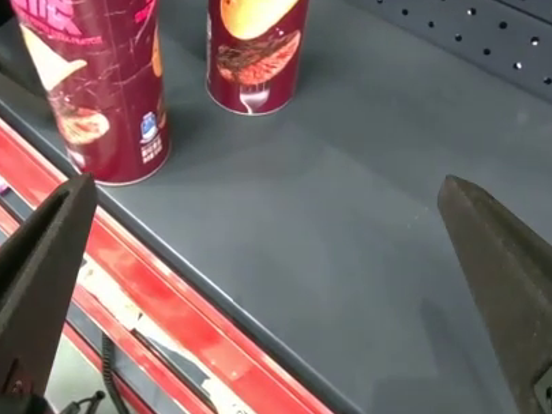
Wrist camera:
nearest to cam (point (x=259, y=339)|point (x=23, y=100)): point (x=259, y=339)
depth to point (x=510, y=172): 12.6 inches
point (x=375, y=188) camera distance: 11.5 inches
